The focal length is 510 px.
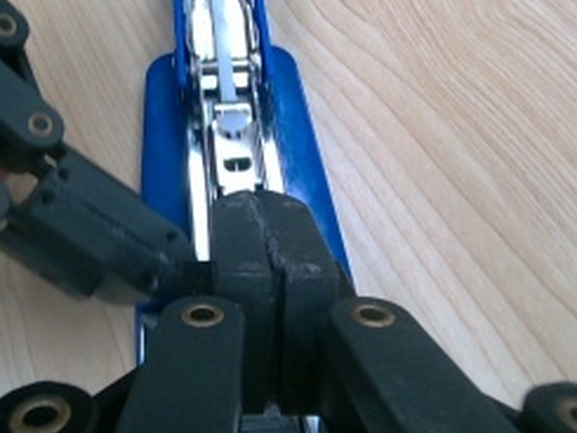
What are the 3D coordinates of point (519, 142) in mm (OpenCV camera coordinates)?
(71, -23, 172)

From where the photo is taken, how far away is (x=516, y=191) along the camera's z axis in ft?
0.539

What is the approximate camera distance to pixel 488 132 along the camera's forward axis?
0.564 feet

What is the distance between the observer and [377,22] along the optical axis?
0.614 feet

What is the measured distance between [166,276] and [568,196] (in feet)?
0.411

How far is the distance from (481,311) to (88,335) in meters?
0.107

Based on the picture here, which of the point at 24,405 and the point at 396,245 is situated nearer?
the point at 24,405

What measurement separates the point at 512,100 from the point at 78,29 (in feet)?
0.492

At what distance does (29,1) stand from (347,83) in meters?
0.120

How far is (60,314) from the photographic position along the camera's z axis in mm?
133

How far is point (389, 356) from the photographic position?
0.065m

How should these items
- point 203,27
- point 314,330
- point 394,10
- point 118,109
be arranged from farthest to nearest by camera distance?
point 394,10
point 118,109
point 203,27
point 314,330

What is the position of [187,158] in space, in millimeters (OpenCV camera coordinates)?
(-28, -16, 136)

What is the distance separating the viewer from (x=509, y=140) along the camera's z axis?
17.2 cm

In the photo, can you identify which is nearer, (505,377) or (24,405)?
(24,405)

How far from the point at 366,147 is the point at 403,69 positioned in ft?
0.114

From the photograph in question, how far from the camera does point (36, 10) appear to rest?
176mm

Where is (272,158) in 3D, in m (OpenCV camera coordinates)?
(-0.004, -0.012, 0.111)

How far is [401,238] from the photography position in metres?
0.154

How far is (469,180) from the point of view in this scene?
0.539 feet

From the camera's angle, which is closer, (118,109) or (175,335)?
(175,335)

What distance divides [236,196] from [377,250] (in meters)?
0.066

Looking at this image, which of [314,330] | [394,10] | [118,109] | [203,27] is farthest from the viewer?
[394,10]
